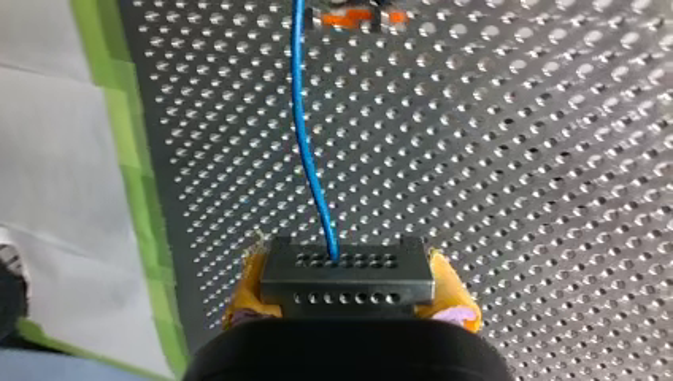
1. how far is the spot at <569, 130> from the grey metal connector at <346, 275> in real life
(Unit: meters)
0.266m.
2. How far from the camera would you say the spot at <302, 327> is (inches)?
3.3in.
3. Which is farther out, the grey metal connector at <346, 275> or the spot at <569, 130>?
The spot at <569, 130>.
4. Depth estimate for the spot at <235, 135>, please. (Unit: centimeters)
41.4cm.
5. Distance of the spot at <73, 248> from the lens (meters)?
0.597m.
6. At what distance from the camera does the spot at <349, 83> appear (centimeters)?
35.4cm.
